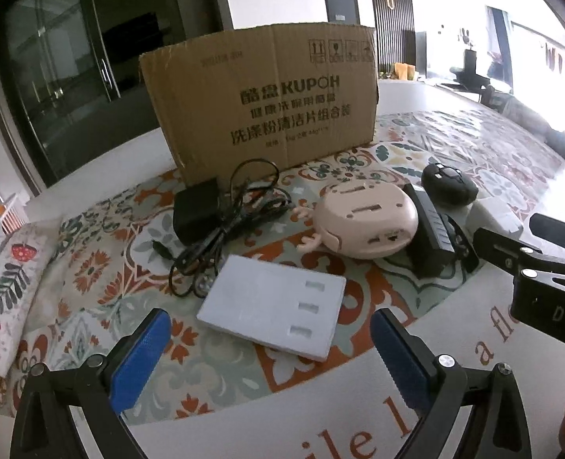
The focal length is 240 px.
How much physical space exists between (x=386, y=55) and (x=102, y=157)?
9.612 feet

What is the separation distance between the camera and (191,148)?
185mm

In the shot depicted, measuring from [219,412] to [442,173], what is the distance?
24.6 centimetres

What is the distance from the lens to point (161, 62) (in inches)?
5.03

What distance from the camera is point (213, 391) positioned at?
106 millimetres

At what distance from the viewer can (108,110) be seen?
469 mm

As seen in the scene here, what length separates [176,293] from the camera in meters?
0.152

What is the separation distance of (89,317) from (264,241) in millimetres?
162

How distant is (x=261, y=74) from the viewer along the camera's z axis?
6.71 inches

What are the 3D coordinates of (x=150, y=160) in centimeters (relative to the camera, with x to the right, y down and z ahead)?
(-21.4, -11.5, 34.3)

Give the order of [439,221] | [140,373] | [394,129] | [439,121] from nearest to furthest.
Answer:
[140,373] < [439,221] < [394,129] < [439,121]

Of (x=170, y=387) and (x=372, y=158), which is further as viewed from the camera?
(x=372, y=158)

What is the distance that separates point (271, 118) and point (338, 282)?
0.504 ft

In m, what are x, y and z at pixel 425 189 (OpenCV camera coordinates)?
(0.132, -0.038, 0.192)

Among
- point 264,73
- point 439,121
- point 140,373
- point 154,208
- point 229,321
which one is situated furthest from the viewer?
point 439,121

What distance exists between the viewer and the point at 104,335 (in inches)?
5.18

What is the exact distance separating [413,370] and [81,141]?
783 mm

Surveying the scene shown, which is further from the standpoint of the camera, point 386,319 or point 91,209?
point 91,209

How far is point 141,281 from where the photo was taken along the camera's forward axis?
0.166 m

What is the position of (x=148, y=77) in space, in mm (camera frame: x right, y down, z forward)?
(-97, -115, 132)

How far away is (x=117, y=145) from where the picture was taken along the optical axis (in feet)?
1.650

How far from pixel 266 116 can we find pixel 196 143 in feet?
0.213

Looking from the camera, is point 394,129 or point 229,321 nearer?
point 229,321
